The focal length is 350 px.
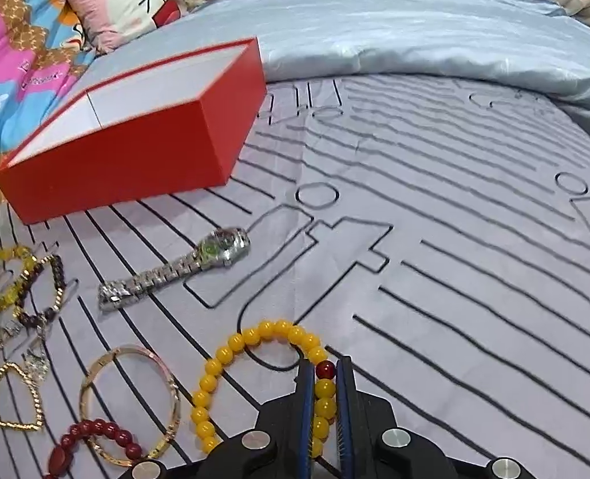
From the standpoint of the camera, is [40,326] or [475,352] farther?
[40,326]

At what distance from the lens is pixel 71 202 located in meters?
0.26

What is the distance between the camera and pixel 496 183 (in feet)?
0.65

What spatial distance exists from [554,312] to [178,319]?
18.1 cm

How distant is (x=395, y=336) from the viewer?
13.9cm

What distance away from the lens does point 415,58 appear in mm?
335

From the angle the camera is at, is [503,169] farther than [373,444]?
Yes

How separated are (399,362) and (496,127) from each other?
22.6cm

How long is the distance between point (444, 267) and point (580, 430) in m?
0.10

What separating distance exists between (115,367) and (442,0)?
96.3 centimetres

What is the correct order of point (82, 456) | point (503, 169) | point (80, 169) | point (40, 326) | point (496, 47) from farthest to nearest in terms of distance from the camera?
point (496, 47) → point (80, 169) → point (503, 169) → point (40, 326) → point (82, 456)

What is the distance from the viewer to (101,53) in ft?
2.50

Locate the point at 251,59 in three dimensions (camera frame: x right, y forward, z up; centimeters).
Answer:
(-4.3, 30.4, 17.1)

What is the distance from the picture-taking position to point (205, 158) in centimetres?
22.4

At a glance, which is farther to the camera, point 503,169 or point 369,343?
point 503,169

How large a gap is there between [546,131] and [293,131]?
0.727 ft

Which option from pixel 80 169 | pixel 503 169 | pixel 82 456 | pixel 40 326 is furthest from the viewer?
pixel 80 169

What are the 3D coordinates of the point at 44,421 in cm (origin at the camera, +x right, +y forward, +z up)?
(-13.6, 13.4, -8.9)

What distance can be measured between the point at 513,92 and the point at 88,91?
49.7 centimetres

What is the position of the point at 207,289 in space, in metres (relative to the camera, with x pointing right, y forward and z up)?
(-0.045, 0.177, -0.025)

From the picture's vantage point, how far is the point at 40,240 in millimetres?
250

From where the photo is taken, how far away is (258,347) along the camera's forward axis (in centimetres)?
14.8

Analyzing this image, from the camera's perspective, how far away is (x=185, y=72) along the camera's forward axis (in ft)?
1.16
